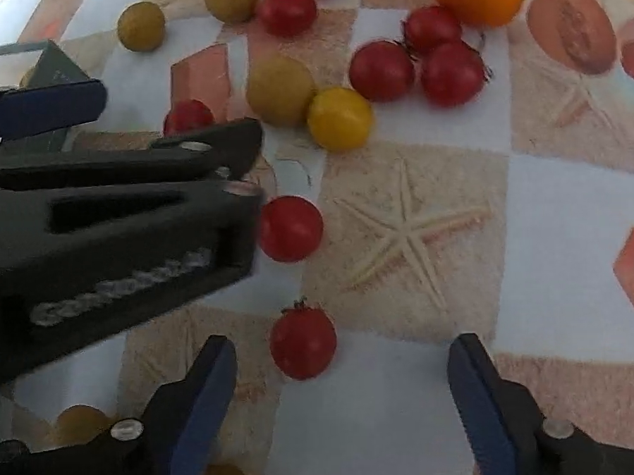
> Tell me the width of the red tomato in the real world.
20 mm
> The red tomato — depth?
121 mm
